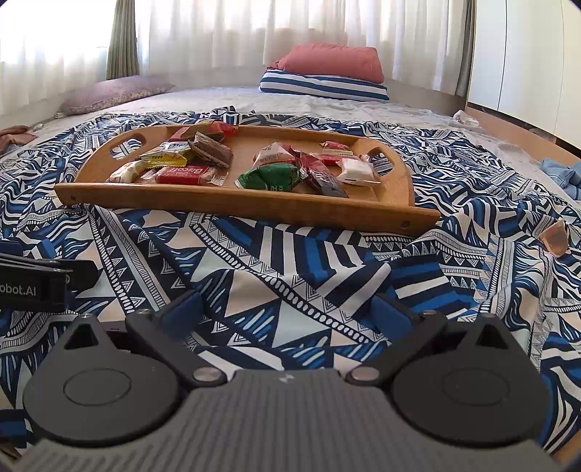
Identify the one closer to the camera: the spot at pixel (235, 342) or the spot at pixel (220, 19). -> The spot at pixel (235, 342).
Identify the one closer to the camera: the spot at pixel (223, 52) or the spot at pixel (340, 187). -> The spot at pixel (340, 187).
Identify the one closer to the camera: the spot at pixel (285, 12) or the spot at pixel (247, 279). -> The spot at pixel (247, 279).
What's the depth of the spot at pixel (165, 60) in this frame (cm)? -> 143 cm.
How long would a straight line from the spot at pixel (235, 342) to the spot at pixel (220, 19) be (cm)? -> 186 cm.
